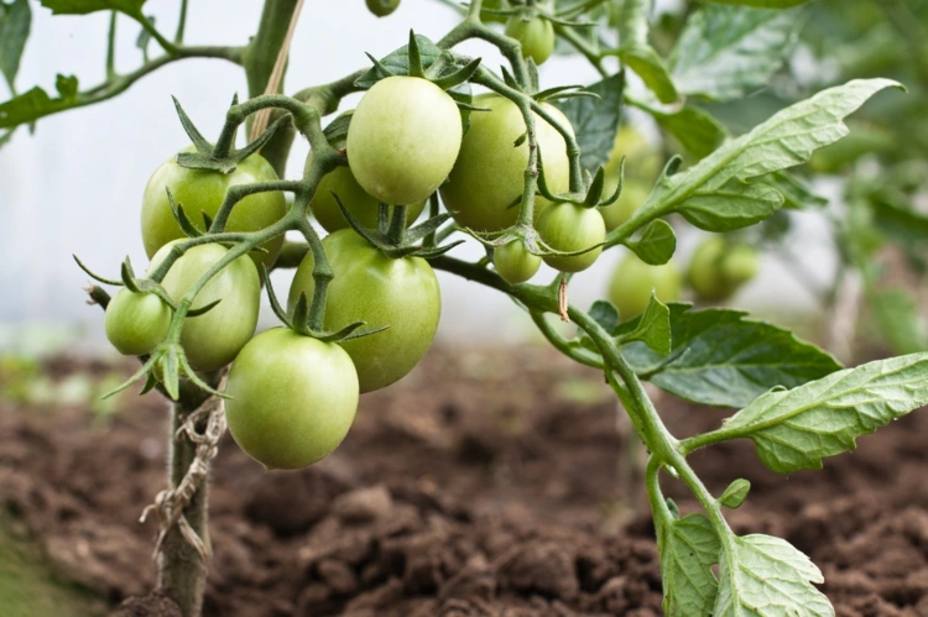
For this image, determine the depth of the round green tomato near <376, 306>.
48.6 cm
closer to camera: pixel <713, 77> or pixel <730, 328>?
pixel <730, 328>
Please determine how far apart the green leaf near <760, 158> and the tomato calyx near <222, 146> are.
19.6 cm
Give me the direct distance from pixel <762, 158> to pixel <713, 77>.
16.6 cm
How far does the green leaf near <760, 158> lie from the point of view of this shot?
52.1 cm
Is it the case that pixel <700, 127> lies farther from the camera than pixel <762, 158>?
yes
Can you tell how far the tomato calyx near <222, 146> is from the camera?
49.4 cm
How far is the round green tomato near <376, 306> away from pixel <700, 127>?
21.9 cm
